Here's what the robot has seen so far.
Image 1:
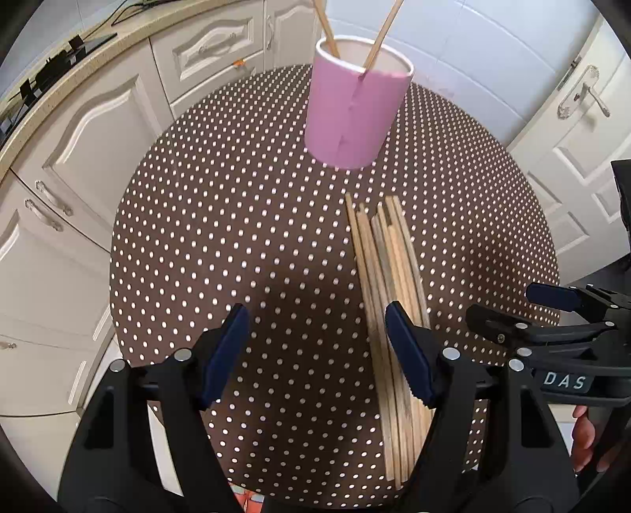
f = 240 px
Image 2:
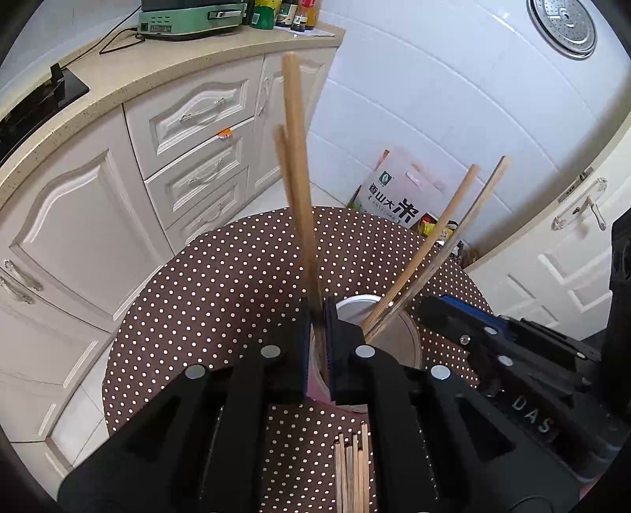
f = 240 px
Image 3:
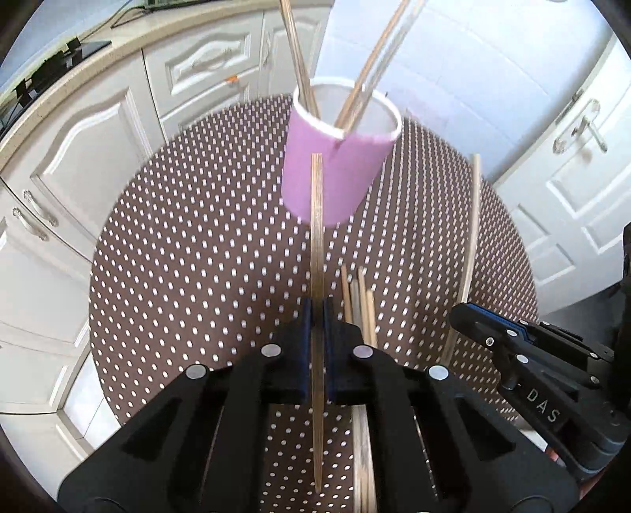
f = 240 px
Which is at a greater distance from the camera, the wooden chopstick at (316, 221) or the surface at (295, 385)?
the wooden chopstick at (316, 221)
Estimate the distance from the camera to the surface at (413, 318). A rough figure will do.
about 20 cm
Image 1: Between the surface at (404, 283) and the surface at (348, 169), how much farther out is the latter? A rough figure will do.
about 4 cm
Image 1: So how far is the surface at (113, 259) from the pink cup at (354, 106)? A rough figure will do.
about 24 cm
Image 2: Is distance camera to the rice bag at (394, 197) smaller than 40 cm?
no
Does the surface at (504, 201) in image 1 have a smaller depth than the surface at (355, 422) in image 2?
no
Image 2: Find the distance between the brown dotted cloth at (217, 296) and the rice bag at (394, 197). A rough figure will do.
about 79 cm
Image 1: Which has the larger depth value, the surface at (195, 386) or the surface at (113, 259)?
the surface at (113, 259)
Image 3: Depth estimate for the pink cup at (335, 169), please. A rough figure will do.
about 16 cm
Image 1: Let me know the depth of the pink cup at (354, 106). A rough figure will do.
about 16 cm
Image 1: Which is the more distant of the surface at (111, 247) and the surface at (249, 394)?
the surface at (111, 247)
